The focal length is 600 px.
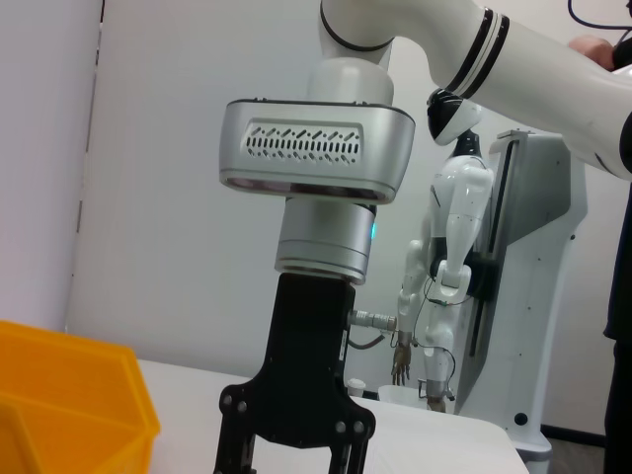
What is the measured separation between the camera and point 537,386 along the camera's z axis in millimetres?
2061

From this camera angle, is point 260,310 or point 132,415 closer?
point 132,415

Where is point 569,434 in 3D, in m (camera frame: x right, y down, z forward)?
(1.254, 0.941, 2.934)

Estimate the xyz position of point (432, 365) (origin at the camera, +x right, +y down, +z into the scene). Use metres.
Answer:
(0.383, 0.396, 1.889)

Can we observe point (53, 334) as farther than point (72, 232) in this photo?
No

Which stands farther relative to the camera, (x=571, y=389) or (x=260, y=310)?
(x=571, y=389)

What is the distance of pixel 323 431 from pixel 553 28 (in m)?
2.657

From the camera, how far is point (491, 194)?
2.109 m

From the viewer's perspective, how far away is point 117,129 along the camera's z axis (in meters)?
0.850

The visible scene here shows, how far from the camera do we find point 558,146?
1.981 metres

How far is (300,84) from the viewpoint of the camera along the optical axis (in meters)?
0.818

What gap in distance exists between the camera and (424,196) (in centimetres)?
271.1

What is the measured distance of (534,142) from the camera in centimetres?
199.0

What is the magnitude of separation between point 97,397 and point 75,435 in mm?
37

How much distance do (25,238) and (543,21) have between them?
246.8 cm

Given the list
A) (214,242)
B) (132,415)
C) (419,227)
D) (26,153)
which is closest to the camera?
(132,415)

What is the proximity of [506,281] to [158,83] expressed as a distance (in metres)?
1.522

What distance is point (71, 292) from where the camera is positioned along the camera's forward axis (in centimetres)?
87.7

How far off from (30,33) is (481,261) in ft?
5.394

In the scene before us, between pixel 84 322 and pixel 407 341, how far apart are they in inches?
70.99

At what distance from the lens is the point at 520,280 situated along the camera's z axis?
2.028 meters

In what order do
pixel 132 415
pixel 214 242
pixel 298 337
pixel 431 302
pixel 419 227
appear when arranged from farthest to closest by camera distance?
1. pixel 419 227
2. pixel 431 302
3. pixel 214 242
4. pixel 132 415
5. pixel 298 337

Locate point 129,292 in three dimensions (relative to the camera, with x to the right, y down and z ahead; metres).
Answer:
(-0.258, 0.077, 0.867)
